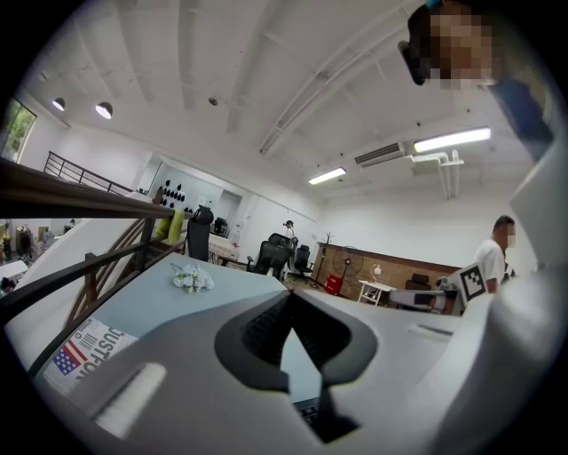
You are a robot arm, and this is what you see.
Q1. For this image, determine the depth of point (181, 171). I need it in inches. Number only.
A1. 154.2

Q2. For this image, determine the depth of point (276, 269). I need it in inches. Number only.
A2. 77.1

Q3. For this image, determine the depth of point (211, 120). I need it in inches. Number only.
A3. 110.2

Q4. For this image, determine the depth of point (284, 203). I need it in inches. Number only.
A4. 161.8

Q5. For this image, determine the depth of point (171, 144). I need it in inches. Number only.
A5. 101.5

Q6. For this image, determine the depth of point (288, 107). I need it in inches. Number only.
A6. 78.9

